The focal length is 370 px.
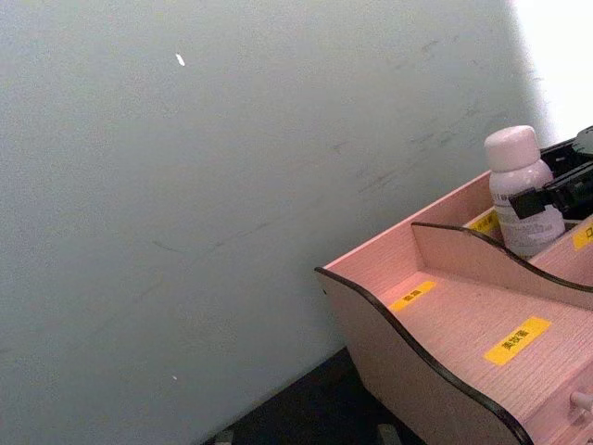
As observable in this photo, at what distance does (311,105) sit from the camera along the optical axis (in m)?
0.40

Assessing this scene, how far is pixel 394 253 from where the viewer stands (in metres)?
0.37

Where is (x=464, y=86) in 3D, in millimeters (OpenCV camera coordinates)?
(219, -171, 477)

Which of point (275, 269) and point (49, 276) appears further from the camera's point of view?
point (275, 269)

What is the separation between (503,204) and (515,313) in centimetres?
10.2

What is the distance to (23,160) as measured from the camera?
1.016ft

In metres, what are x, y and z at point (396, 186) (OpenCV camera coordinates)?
(0.123, -0.038, 0.458)

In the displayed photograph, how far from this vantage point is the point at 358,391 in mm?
388

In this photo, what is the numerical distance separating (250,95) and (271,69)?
1.38 inches

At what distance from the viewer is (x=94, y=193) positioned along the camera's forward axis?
1.090 feet

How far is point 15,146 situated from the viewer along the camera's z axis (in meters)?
0.31

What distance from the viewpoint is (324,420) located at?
0.37 meters

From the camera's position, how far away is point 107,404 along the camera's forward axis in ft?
1.20

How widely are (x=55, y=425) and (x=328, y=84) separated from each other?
44.1cm

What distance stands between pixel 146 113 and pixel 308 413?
13.53 inches

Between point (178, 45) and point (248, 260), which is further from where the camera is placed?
point (248, 260)

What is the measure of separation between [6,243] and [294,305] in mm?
286

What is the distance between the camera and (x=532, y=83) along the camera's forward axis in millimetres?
528

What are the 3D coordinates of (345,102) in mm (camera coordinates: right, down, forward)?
(53, -129, 410)

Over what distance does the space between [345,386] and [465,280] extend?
0.574 feet

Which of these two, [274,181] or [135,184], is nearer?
[135,184]
